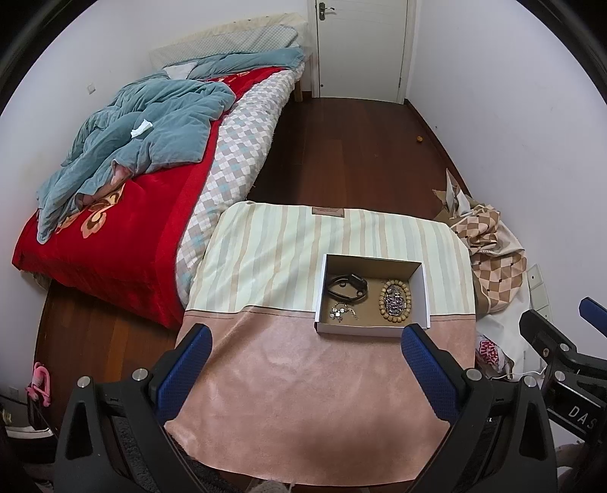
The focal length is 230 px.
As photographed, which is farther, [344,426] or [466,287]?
[466,287]

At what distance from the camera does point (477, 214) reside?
71.3 cm

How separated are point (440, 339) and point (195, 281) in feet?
1.64

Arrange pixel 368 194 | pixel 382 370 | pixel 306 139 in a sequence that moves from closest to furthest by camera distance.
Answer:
pixel 382 370, pixel 368 194, pixel 306 139

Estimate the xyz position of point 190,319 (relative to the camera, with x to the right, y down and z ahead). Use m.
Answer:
(-0.221, 0.120, 0.401)

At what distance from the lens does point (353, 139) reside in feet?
4.79

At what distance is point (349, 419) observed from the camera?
30.7cm

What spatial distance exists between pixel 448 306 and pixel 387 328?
0.576ft

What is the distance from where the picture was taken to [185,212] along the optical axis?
0.49m

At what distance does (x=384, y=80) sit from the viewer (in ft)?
5.41

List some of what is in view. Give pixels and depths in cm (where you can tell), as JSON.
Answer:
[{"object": "cloth-covered table", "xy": [304, 398], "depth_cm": 33.0}, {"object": "bead bracelet", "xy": [395, 300]}, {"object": "black band", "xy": [347, 287]}, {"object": "box", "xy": [373, 298], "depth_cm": 41.5}]

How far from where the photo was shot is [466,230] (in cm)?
67.8

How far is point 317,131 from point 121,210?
4.704 feet

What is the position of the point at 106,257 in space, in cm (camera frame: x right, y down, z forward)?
(-51.4, -0.1, 44.0)

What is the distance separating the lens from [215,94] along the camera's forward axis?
70.8 cm

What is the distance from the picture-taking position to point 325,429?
0.987 ft

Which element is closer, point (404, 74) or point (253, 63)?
point (253, 63)

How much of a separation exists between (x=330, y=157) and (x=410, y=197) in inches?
21.49
